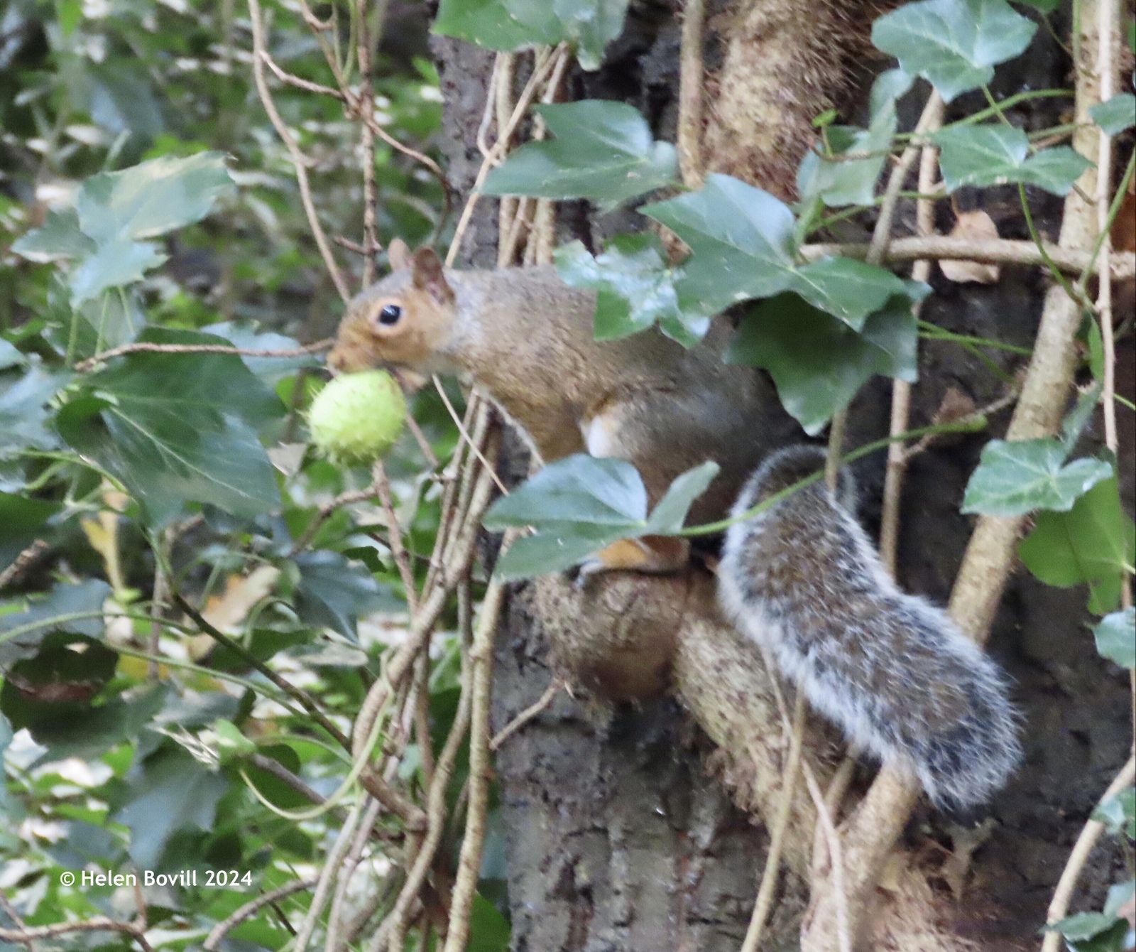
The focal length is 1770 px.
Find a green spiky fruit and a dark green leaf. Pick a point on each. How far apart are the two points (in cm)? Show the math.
Green spiky fruit: pixel (357, 417), depth ~ 80.3 cm
Dark green leaf: pixel (179, 428), depth ~ 81.9 cm
Offset in the image plane ~ 8.4 cm
Depth offset = 81.9 - 80.3 = 1.6 cm
Total distance = sqrt(offset in the image plane**2 + depth offset**2) = sqrt(8.4**2 + 1.6**2) = 8.6 cm
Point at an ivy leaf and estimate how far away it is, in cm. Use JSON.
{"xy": [585, 512], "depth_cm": 72.5}
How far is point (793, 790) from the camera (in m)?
0.770
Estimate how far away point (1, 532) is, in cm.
86.0
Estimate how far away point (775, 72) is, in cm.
89.1
